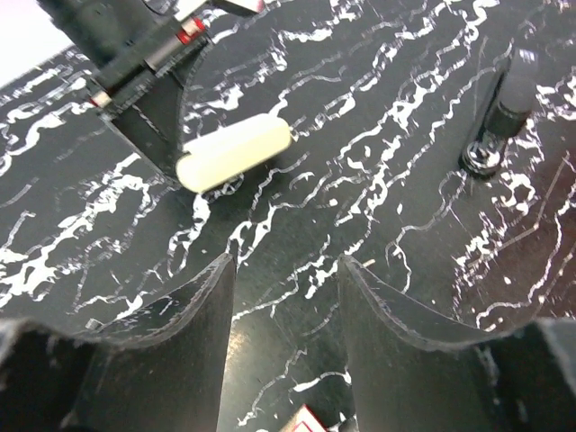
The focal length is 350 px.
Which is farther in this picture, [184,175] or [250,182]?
[250,182]

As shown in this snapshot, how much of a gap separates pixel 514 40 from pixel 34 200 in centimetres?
55.5

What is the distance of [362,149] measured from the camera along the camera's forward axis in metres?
0.35

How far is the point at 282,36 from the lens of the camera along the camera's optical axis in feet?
1.44

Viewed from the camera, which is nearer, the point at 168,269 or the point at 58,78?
the point at 168,269

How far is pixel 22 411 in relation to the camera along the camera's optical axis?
0.04m

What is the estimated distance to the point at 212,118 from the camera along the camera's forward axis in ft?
1.25

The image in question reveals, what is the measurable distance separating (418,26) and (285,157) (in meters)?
0.26

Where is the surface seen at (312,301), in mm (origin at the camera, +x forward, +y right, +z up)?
(282, 17, -66)

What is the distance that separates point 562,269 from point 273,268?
23.5 centimetres

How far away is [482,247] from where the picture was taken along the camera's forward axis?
0.967 feet

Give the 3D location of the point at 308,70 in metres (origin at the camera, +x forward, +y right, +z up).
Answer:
(0.408, 0.019, 0.173)

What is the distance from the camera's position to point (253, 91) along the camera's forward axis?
15.60 inches

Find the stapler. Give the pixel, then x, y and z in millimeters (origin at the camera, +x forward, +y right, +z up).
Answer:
(509, 106), at (274, 172, 89)

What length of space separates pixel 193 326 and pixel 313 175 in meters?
0.27

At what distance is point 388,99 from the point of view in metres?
0.38

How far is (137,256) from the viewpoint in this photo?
30.9 cm

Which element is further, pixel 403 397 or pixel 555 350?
pixel 403 397
